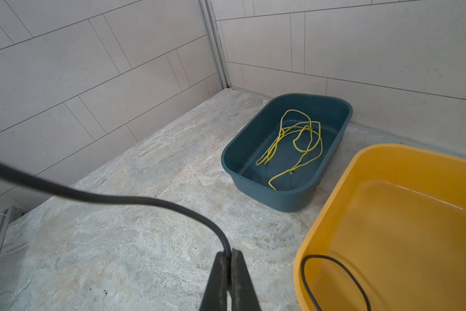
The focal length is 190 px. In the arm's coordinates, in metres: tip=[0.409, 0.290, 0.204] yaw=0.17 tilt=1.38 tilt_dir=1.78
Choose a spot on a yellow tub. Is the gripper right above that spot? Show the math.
Yellow tub: at (359, 195)
Going straight down, the gripper lands: below the picture
Offset right in the picture ≈ 0.163 m
Offset up in the picture ≈ 0.145 m
Picture right, in the arm's axes = (cos(yaw), sin(yaw)) = (cos(0.17), sin(0.17)) = (0.986, 0.169)
Picture up, in the arm's axes = (-sin(yaw), cos(yaw)) = (-0.169, 0.986)
Move = offset right × picture right + offset up × picture up = 0.163 × (0.986, 0.169) + 0.145 × (-0.169, 0.986) = (0.136, 0.171) m
New position = tip + move = (0.409, 0.290) + (0.136, 0.171) = (0.545, 0.461) m
Length of the move = √(0.136² + 0.171²) = 0.218 m
Lined up (within 0.02 m)? 0.218 ≥ 0.02, so no
